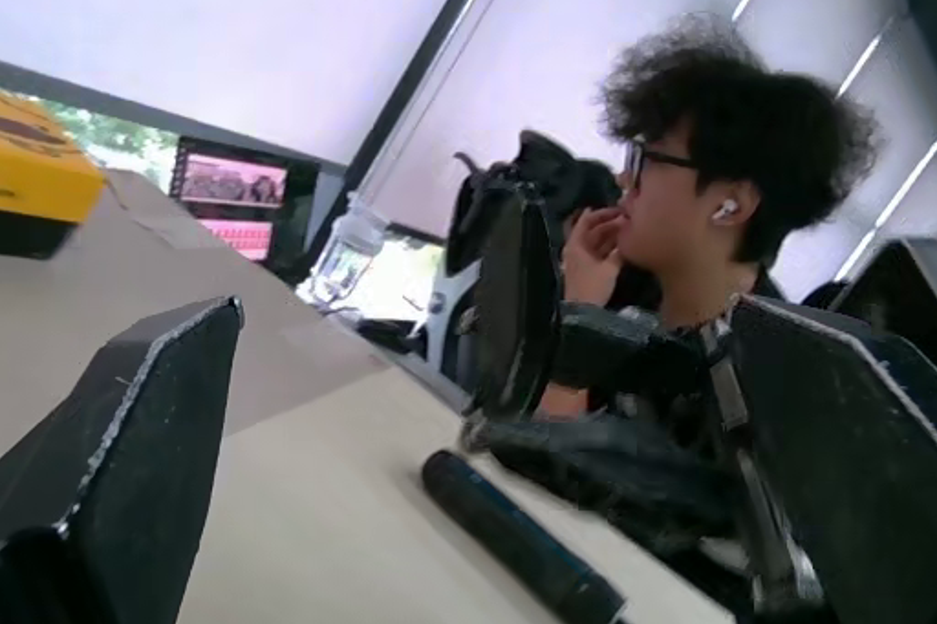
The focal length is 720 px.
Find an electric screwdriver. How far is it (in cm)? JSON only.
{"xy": [520, 542], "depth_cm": 50.8}
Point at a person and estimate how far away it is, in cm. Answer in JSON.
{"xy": [705, 202], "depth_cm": 79.5}
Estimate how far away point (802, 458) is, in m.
0.085
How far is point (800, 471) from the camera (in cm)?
8.5
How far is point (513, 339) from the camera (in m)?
0.149
